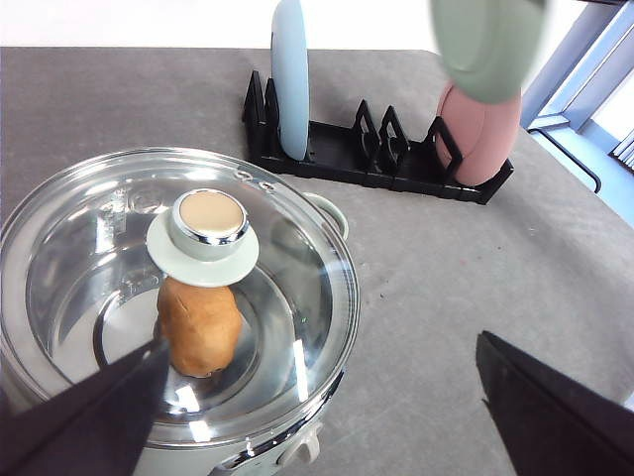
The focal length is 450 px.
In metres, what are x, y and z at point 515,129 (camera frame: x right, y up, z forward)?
(0.260, 0.151, 0.633)

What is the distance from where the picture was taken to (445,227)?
0.688 meters

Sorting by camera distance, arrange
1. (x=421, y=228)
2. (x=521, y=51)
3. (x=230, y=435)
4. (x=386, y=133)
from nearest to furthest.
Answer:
1. (x=230, y=435)
2. (x=521, y=51)
3. (x=421, y=228)
4. (x=386, y=133)

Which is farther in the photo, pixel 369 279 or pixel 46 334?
pixel 369 279

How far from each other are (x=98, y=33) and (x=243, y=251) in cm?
57.8

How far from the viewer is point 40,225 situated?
310 mm

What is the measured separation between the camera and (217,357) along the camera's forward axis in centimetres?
33.7

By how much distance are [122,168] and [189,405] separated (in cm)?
19.8

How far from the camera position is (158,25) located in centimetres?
72.6

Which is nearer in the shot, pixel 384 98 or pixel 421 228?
pixel 421 228

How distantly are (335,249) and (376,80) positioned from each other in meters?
0.660

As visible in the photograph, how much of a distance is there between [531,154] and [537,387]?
970 mm

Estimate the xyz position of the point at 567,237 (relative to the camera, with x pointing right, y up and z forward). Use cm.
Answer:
(41.3, 0.0, 78.7)

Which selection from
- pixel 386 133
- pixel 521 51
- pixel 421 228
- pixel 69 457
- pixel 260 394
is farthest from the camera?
pixel 386 133

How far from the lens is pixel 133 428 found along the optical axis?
103 millimetres

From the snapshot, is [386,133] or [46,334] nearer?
[46,334]

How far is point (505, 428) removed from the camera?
0.110m

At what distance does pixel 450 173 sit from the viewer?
2.350ft

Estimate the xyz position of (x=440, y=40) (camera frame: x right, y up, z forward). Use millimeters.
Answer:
(148, 263, 605)

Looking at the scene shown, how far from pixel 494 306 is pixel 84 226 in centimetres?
49.6

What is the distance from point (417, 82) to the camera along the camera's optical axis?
3.298ft

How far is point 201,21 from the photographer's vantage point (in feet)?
2.492

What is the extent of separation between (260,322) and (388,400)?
15.5 cm
